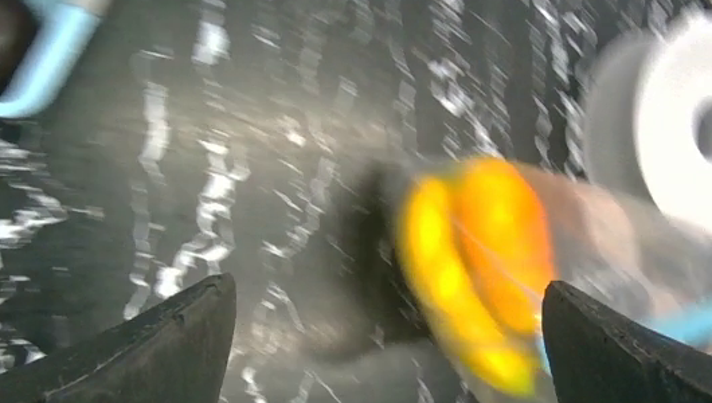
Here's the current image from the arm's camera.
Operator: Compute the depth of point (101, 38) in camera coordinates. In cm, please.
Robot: 37.4
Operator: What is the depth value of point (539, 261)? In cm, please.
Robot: 33.8
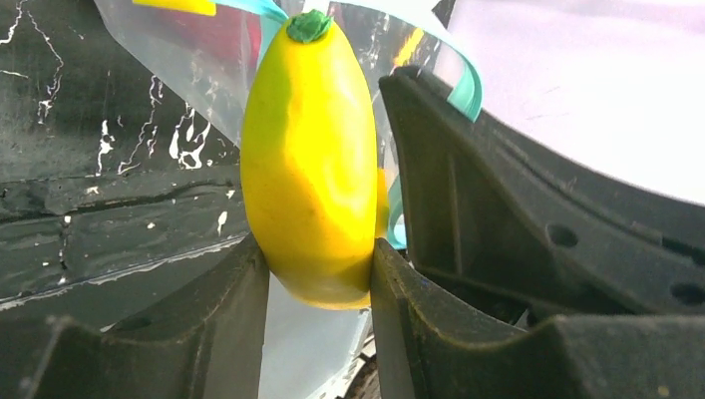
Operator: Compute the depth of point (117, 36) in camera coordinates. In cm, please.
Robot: 28.9
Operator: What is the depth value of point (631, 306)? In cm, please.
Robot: 12.3
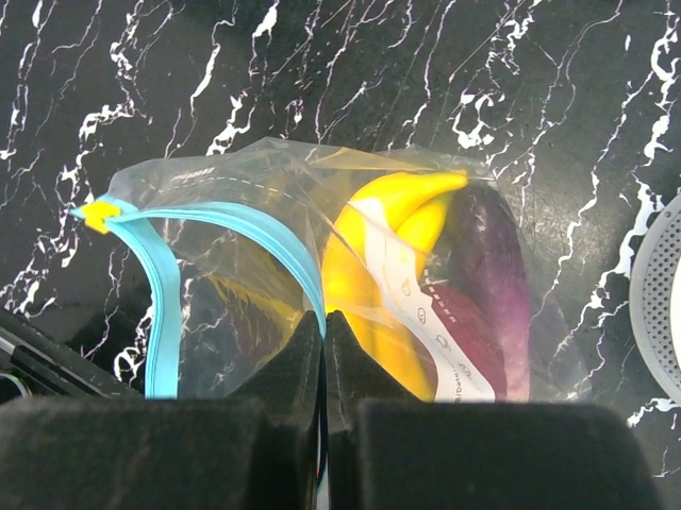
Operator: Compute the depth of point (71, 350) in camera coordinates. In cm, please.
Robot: 43.7
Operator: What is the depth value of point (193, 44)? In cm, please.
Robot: 39.6
